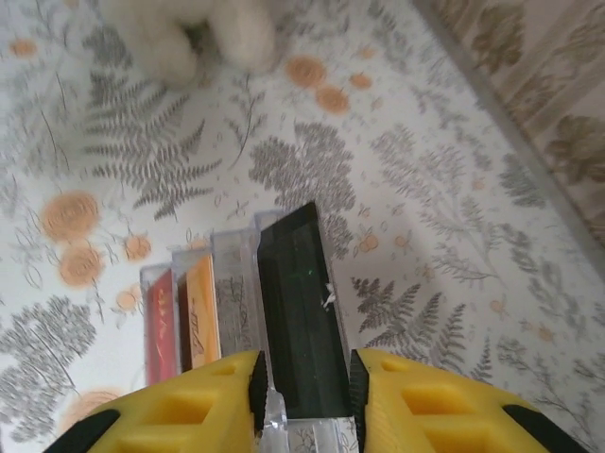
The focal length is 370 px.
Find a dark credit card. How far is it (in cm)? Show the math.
Pixel: (298, 312)
Edge pixels: (281, 219), (317, 417)
Span in pixels = √((317 − 281)² + (417 − 219)²) = 201 px
Physical span ≈ 9.1 cm
Depth = focal length × physical span / span in pixels = 370 × 9.1 / 201 = 16.8 cm
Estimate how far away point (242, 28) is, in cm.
31.2
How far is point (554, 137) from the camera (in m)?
0.345
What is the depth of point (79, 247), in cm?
26.5
